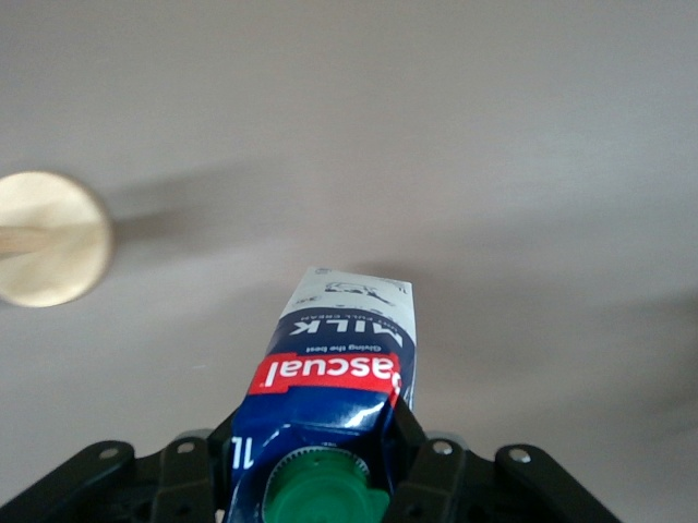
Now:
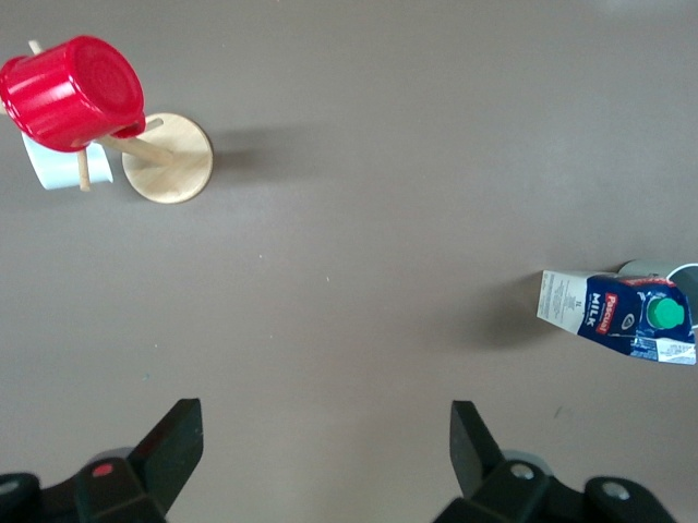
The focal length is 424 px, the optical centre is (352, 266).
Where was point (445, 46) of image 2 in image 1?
[437, 22]
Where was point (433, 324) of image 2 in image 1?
[471, 435]
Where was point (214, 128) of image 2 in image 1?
[106, 184]
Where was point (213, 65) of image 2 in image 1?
[91, 92]
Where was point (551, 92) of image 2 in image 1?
[603, 70]
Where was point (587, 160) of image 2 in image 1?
[669, 165]
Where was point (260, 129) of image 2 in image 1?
[174, 178]
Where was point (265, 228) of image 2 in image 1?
[200, 325]
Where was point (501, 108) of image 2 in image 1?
[531, 103]
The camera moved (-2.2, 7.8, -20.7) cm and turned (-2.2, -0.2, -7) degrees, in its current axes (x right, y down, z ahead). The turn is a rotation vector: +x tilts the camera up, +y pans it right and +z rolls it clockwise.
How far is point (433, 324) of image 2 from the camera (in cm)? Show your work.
In image 1: (471, 435)
Lens distortion: small
Corrected for the turn = (471, 435) rotated by (2.2, 0.2, 7) degrees = (451, 430)
Disparity in y = 430 - 324 = 106 px
Pixels from centre = 430 - 266 = 164 px
Depth = (focal length * move down - pixels from centre * move ahead) / disparity = (424 * 7.8 - 164 * (-20.7)) / 106 = (3307.2 - (-3394.8)) / 106 = 6702 / 106 = 63.2 cm
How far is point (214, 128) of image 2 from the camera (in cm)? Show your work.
In image 1: (106, 184)
Lens distortion: small
Corrected for the turn = (106, 184) rotated by (2.2, 0.2, 7) degrees = (119, 138)
Disparity in x = 119 - 214 = -95 px
Pixels from centre = 119 - 352 = -233 px
Depth = (focal length * move right - pixels from centre * move ahead) / disparity = (424 * (-2.2) - (-233) * (-20.7)) / (-95) = (-932.8 - 4823.1) / (-95) = -5755.9 / (-95) = 60.6 cm
